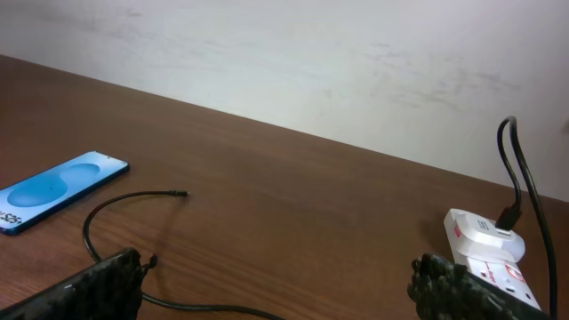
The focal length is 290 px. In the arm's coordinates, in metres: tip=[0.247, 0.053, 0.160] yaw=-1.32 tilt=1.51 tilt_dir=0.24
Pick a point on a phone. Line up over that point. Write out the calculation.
Phone: pixel (40, 195)
Where the gripper would land: below the picture
Gap right in the picture ≈ -0.261 m
Gap up in the picture ≈ 0.204 m
Picture right, in the arm's axes = (cos(yaw), sin(yaw)) = (cos(-1.32), sin(-1.32)) = (0.248, -0.969)
Picture up, in the arm's axes = (-sin(yaw), cos(yaw)) = (0.969, 0.248)
Move = gap right × picture right + gap up × picture up = -0.261 × (0.248, -0.969) + 0.204 × (0.969, 0.248) = (0.133, 0.304) m
New position = tip + move = (0.247, 0.053) + (0.133, 0.304) = (0.380, 0.357) m
Distance to move = √(0.133² + 0.304²) = 0.332 m
Lined up to begin with (within 0.02 m)? 0.332 ≥ 0.02, so no
